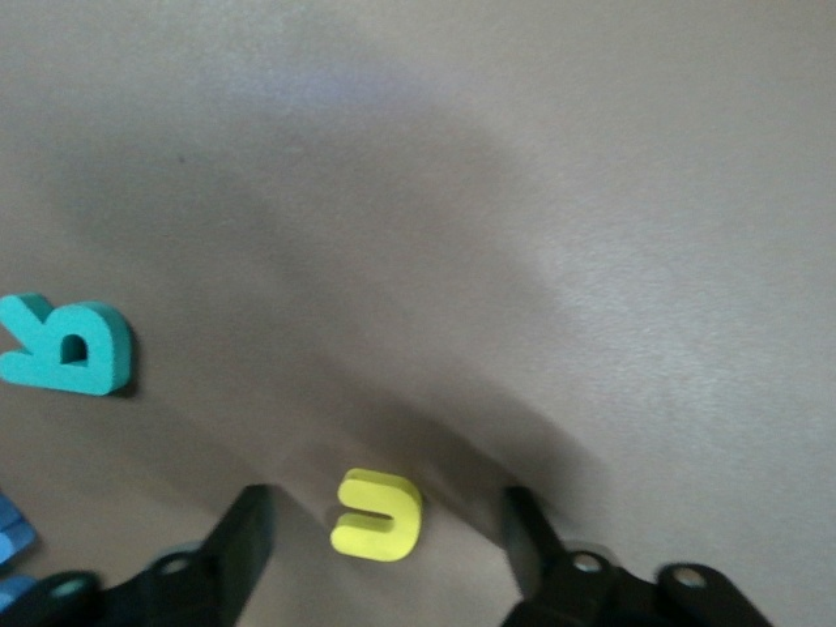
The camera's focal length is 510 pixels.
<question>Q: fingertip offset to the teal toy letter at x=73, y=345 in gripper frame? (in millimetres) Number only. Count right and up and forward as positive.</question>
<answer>[-88, +53, -14]</answer>
